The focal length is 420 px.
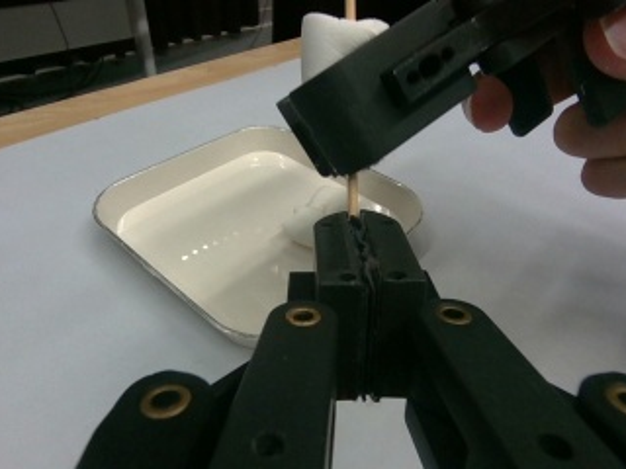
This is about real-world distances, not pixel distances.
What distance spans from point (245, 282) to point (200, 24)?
2.488 meters

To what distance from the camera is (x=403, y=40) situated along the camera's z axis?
0.093 meters

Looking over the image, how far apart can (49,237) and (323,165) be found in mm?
206

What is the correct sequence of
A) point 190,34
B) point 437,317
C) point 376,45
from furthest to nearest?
point 190,34
point 376,45
point 437,317

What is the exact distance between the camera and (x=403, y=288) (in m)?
0.075

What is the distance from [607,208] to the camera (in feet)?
0.997

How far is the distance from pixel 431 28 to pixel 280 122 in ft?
0.916

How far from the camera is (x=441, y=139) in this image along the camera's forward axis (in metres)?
0.362

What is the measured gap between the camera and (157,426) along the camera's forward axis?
0.170 feet

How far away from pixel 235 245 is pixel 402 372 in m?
0.175

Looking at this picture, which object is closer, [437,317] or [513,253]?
[437,317]

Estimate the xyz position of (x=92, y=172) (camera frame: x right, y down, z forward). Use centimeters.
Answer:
(-15.0, -4.2, 28.7)

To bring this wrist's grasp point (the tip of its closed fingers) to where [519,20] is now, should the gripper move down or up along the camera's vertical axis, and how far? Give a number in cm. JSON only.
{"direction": "up", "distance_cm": 5.6}

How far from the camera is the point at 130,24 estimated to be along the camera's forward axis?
162.6 centimetres

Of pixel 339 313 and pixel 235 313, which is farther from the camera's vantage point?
pixel 235 313

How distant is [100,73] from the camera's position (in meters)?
1.915

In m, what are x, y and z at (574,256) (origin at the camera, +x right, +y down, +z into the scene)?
(0.161, 0.014, 0.260)

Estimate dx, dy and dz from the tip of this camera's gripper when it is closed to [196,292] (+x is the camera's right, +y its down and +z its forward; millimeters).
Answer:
(-69, 23, 101)

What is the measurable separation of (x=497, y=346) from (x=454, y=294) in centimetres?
17.3

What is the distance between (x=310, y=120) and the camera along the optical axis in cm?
9.2

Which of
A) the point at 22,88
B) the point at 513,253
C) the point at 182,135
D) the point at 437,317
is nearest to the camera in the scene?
the point at 437,317

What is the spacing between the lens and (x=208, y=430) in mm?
55

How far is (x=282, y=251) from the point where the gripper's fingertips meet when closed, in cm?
13.2

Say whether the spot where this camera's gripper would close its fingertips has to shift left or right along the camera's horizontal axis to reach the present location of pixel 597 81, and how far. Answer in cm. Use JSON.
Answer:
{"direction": "right", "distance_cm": 7.1}

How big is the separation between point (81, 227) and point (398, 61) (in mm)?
222

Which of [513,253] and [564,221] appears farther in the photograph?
[564,221]

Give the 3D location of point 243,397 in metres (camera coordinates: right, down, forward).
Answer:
(-0.009, 0.021, 0.055)
